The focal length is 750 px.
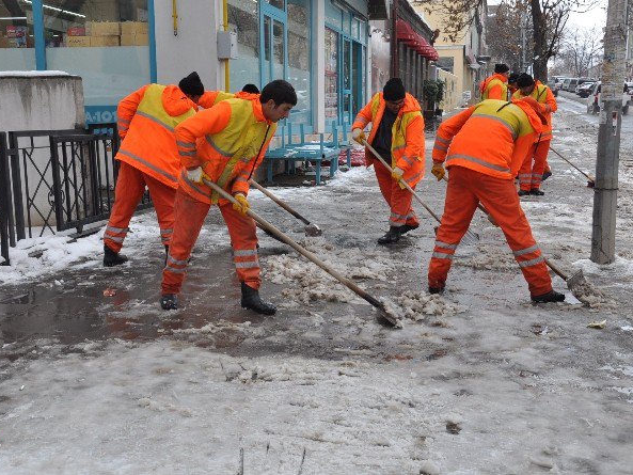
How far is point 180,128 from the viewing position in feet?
16.1

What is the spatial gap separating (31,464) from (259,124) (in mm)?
2732

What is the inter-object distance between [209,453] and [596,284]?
405 cm

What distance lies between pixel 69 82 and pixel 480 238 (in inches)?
187

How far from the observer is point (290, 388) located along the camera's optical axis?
386 cm

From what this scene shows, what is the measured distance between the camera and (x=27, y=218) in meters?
8.12

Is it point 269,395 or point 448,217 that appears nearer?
point 269,395

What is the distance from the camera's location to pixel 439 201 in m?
11.0

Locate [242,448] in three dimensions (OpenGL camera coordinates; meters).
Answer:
(-0.31, -0.89, -3.18)

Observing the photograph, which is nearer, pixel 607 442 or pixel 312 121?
pixel 607 442

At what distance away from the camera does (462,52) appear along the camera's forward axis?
5610 cm

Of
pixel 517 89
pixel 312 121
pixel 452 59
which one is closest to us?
pixel 517 89

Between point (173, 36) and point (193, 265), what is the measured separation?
491cm

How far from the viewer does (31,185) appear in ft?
26.7

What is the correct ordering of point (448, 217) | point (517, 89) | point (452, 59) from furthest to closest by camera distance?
point (452, 59)
point (517, 89)
point (448, 217)

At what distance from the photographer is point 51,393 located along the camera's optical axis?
3.78 m

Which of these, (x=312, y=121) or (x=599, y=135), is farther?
(x=312, y=121)

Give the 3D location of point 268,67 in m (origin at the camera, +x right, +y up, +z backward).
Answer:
(-0.85, 2.99, -13.27)

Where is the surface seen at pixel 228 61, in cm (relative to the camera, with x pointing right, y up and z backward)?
(-125, 252, -1076)

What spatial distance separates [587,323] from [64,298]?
12.3ft

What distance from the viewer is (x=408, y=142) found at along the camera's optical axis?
7.68 m

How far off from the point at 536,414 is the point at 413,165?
14.8 ft

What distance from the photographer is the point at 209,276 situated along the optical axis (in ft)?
21.0
